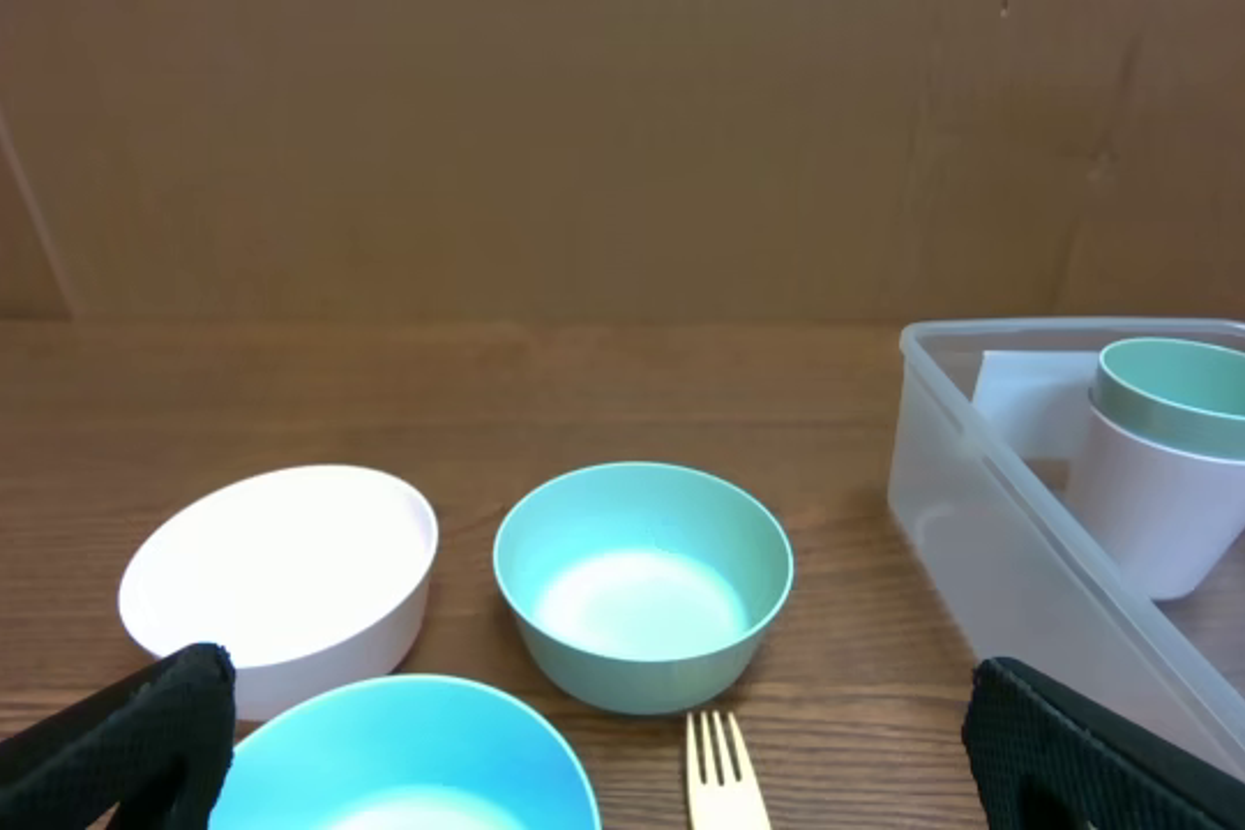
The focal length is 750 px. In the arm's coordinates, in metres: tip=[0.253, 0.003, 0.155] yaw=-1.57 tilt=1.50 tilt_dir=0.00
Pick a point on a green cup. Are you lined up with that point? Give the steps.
Green cup: pixel (1206, 376)
Spot straight below the gripper: below the picture
Offset right in the picture ≈ 0.264 m
Offset up in the picture ≈ 0.224 m
Picture right, in the arm's axes = (cos(yaw), sin(yaw)) = (cos(-1.57), sin(-1.57)) = (0.001, -1.000)
Picture up, in the arm's axes = (-sin(yaw), cos(yaw)) = (1.000, 0.001)
Move = offset right × picture right + offset up × picture up = 0.264 × (0.001, -1.000) + 0.224 × (1.000, 0.001) = (0.224, -0.264) m
New position = tip + move = (0.253, 0.003) + (0.224, -0.264) = (0.477, -0.261) m
Distance to move = √(0.224² + (-0.264)²) = 0.346 m
Lined up (within 0.02 m)? 0.346 ≥ 0.02, so no
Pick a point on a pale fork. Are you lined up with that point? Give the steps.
Pale fork: pixel (725, 771)
Spot straight below the gripper: below the picture
Offset right in the picture ≈ 0.046 m
Offset up in the picture ≈ 0.100 m
Picture right, in the arm's axes = (cos(yaw), sin(yaw)) = (cos(-1.57), sin(-1.57)) = (0.001, -1.000)
Picture up, in the arm's axes = (-sin(yaw), cos(yaw)) = (1.000, 0.001)
Move = offset right × picture right + offset up × picture up = 0.046 × (0.001, -1.000) + 0.100 × (1.000, 0.001) = (0.100, -0.046) m
New position = tip + move = (0.253, 0.003) + (0.100, -0.046) = (0.353, -0.043) m
Distance to move = √(0.100² + (-0.046)²) = 0.110 m
Lined up (within 0.02 m)? 0.110 ≥ 0.02, so no
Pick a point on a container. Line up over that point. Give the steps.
Container: pixel (976, 464)
Spot straight below the gripper: below the picture
Offset right in the picture ≈ 0.148 m
Offset up in the picture ≈ 0.179 m
Picture right, in the arm's axes = (cos(yaw), sin(yaw)) = (cos(-1.57), sin(-1.57)) = (0.001, -1.000)
Picture up, in the arm's axes = (-sin(yaw), cos(yaw)) = (1.000, 0.001)
Move = offset right × picture right + offset up × picture up = 0.148 × (0.001, -1.000) + 0.179 × (1.000, 0.001) = (0.179, -0.148) m
New position = tip + move = (0.253, 0.003) + (0.179, -0.148) = (0.432, -0.145) m
Distance to move = √(0.179² + (-0.148)²) = 0.232 m
Lined up before moving (within 0.02 m)? 0.232 ≥ 0.02, so no
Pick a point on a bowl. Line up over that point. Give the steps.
Bowl: pixel (642, 561)
Spot straight below the gripper: below the picture
Offset right in the picture ≈ 0.020 m
Offset up in the picture ≈ 0.207 m
Picture right, in the arm's axes = (cos(yaw), sin(yaw)) = (cos(-1.57), sin(-1.57)) = (0.001, -1.000)
Picture up, in the arm's axes = (-sin(yaw), cos(yaw)) = (1.000, 0.001)
Move = offset right × picture right + offset up × picture up = 0.020 × (0.001, -1.000) + 0.207 × (1.000, 0.001) = (0.207, -0.020) m
New position = tip + move = (0.253, 0.003) + (0.207, -0.020) = (0.460, -0.017) m
Distance to move = √(0.207² + (-0.020)²) = 0.208 m
Lined up before moving (within 0.02 m)? 0.208 ≥ 0.02, so no
